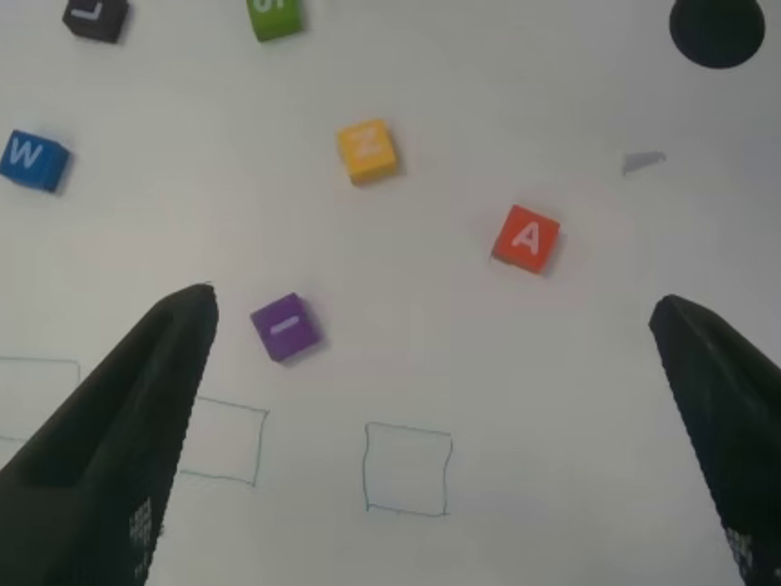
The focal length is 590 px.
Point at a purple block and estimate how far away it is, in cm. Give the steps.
Location: (285, 327)
Edges: (274, 304), (298, 351)
Size in pixels = √((298 - 274)² + (351 - 304)²) = 53 px
Real size ≈ 3.0 cm
Depth = focal length × real size / size in pixels = 590 × 3.0 / 53 = 33.4 cm
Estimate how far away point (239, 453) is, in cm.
34.8
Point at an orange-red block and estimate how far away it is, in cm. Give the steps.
Location: (528, 236)
Edges: (516, 266), (536, 215)
Size in pixels = √((536 - 516)² + (266 - 215)²) = 55 px
Real size ≈ 3.2 cm
Depth = focal length × real size / size in pixels = 590 × 3.2 / 55 = 34.3 cm
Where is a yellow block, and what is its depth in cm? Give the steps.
Location: (365, 143)
Edges: (358, 125), (377, 178)
Size in pixels = √((377 - 358)² + (178 - 125)²) = 56 px
Real size ≈ 3.3 cm
Depth = focal length × real size / size in pixels = 590 × 3.3 / 56 = 34.8 cm
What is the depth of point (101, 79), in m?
0.380
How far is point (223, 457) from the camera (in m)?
0.348
